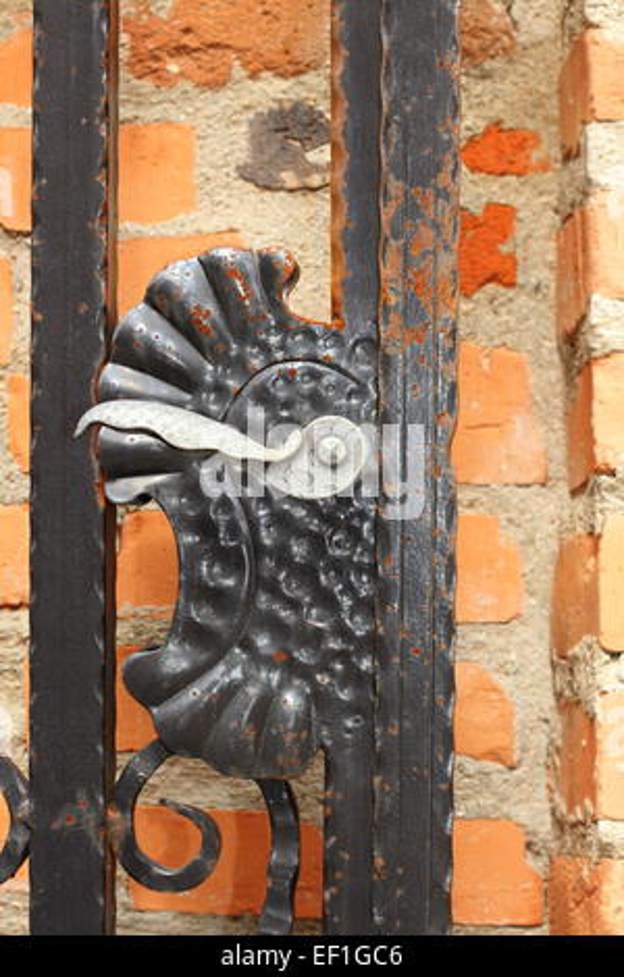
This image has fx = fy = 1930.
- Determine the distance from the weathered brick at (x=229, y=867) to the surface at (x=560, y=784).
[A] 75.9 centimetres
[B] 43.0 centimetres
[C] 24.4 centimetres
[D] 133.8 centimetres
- C
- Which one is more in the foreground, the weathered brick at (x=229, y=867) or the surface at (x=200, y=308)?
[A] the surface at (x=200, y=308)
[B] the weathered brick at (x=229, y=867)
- A
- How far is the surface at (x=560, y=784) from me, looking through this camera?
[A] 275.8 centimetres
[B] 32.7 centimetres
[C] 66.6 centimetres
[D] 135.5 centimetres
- D
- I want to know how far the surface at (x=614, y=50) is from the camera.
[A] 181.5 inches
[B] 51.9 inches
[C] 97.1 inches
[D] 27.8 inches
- B
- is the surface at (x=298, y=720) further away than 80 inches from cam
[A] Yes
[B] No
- B
